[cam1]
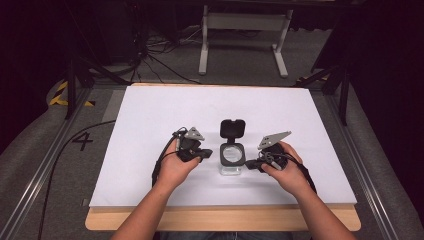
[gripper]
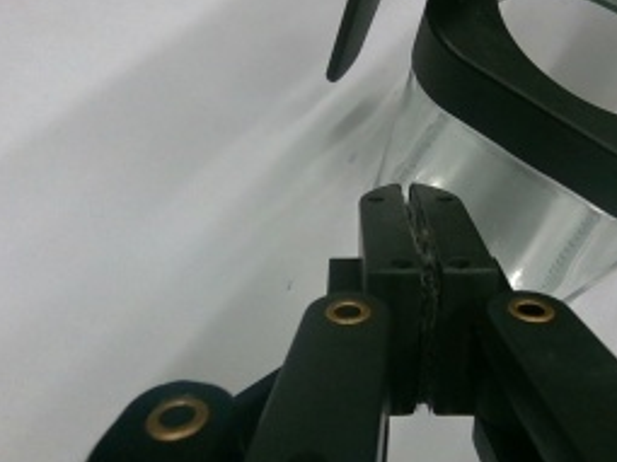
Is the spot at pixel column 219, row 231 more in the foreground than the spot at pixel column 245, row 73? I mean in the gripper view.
yes
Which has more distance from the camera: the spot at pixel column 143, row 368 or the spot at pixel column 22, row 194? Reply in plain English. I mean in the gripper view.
Probably the spot at pixel column 22, row 194.
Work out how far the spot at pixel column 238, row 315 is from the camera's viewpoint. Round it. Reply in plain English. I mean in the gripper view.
The spot at pixel column 238, row 315 sits about 16 cm away.
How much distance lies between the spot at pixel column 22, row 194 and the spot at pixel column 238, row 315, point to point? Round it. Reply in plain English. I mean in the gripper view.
They're about 8 cm apart.
